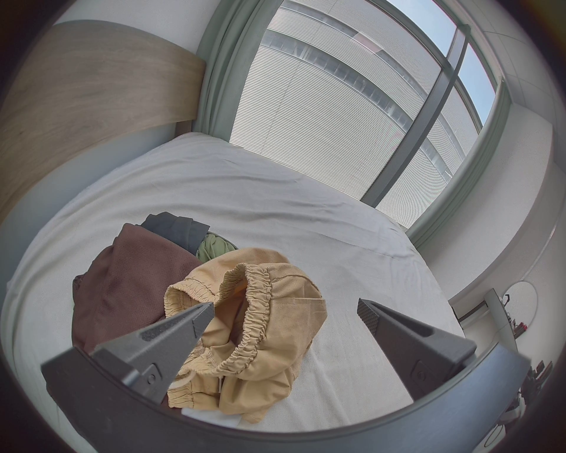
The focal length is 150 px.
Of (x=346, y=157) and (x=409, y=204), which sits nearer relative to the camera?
(x=346, y=157)

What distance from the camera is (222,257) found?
0.805 feet

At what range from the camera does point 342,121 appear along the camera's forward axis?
97.4 centimetres

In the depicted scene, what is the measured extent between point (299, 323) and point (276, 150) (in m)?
1.180

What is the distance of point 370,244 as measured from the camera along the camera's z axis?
2.234 ft

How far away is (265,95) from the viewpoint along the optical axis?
2.787 ft

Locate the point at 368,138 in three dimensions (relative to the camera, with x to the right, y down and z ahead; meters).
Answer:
(0.705, -0.732, 1.052)

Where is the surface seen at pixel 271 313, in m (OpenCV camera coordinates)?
(-0.011, 0.084, 0.136)

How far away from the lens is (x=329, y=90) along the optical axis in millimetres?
832

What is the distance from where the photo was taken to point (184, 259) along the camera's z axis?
224 mm

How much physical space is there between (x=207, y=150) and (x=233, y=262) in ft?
2.296

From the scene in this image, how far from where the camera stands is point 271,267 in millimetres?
172

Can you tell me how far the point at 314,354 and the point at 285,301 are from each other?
204 millimetres

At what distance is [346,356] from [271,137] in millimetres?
1249

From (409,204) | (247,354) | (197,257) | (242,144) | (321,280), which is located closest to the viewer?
(247,354)

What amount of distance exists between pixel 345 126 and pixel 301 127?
35.0 centimetres

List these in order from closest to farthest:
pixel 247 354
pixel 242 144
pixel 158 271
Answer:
pixel 247 354, pixel 158 271, pixel 242 144

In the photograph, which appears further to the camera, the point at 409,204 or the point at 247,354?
the point at 409,204

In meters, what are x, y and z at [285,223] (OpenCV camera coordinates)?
(0.009, -0.013, 0.510)

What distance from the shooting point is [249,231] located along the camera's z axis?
1.349 feet

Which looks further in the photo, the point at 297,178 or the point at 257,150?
the point at 257,150

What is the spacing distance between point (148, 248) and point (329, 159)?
128.9 centimetres

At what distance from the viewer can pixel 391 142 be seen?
3.484 feet
